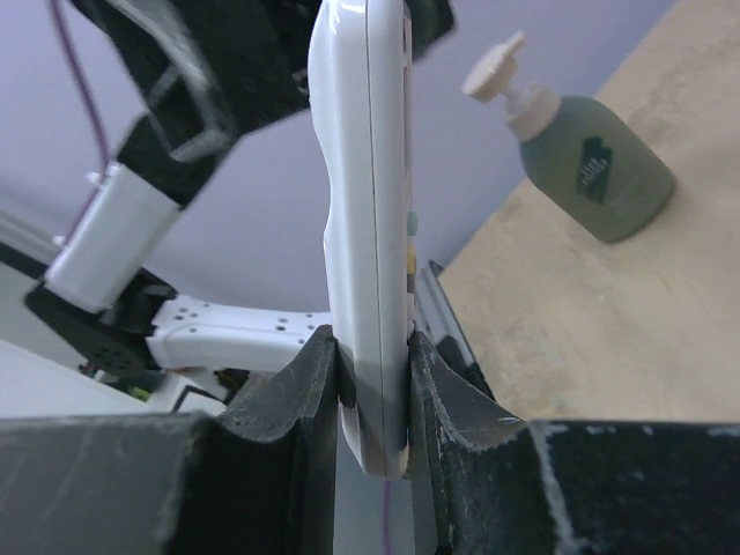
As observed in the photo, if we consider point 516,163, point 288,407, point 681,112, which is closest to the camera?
point 288,407

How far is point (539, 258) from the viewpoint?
0.52 m

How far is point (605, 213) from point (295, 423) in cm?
40.5

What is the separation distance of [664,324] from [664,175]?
0.14 metres

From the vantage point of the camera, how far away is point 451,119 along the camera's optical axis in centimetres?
63.8

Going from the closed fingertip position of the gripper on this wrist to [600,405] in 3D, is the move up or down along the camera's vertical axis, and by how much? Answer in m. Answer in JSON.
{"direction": "down", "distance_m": 0.078}

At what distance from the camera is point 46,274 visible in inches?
15.29

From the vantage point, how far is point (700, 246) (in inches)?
14.04

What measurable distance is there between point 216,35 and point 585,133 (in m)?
0.33

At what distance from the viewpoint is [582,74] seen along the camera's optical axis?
61.7 centimetres

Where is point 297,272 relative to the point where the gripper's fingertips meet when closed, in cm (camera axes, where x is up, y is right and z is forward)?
(3.8, -12.9, 58.1)

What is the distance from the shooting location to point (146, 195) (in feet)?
1.03

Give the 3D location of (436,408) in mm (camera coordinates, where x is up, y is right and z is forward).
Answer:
(-23, 11, 85)

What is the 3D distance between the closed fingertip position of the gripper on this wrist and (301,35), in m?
0.15

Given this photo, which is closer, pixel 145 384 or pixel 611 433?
pixel 611 433

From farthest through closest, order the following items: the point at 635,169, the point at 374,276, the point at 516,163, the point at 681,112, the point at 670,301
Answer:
the point at 516,163 > the point at 681,112 > the point at 635,169 > the point at 670,301 > the point at 374,276

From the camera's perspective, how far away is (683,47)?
0.50 meters

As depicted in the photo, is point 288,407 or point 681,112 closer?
point 288,407

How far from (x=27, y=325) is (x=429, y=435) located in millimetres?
3190

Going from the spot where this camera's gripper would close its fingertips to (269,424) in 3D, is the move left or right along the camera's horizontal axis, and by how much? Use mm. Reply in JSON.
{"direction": "left", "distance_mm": 17}

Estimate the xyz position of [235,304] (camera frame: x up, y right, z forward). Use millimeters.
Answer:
(-33, -238, 751)

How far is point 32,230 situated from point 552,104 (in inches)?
27.86

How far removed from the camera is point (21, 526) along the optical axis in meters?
0.03

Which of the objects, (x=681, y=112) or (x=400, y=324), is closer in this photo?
(x=400, y=324)

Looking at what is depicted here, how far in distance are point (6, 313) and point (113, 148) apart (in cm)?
261.6

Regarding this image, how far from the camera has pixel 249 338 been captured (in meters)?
0.43

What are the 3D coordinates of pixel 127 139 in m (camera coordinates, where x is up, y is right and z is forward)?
(0.093, -0.161, 0.288)
